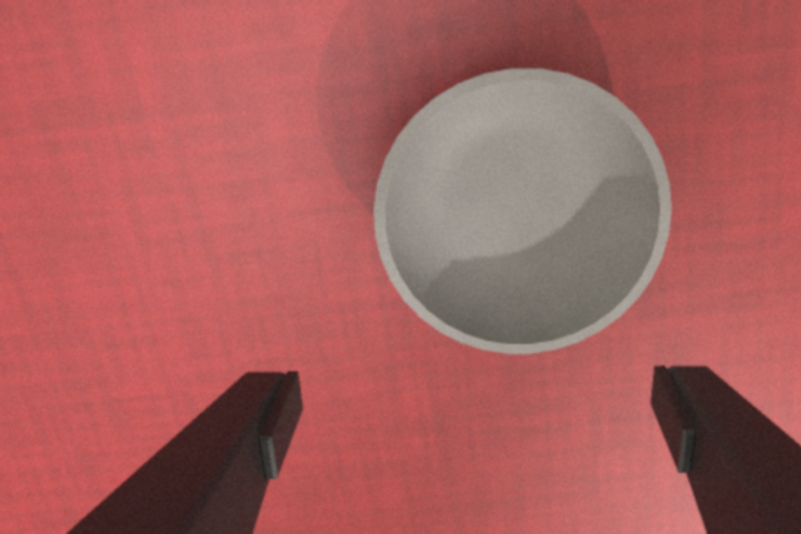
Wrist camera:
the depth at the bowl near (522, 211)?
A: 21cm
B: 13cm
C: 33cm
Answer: A
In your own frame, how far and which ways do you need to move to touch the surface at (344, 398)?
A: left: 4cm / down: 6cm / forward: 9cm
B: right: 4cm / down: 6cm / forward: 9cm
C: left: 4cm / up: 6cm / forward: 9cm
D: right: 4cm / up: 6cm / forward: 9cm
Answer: A
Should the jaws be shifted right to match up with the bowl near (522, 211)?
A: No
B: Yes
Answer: B
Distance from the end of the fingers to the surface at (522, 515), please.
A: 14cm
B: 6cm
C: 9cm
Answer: A
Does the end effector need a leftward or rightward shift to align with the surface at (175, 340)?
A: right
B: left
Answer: B
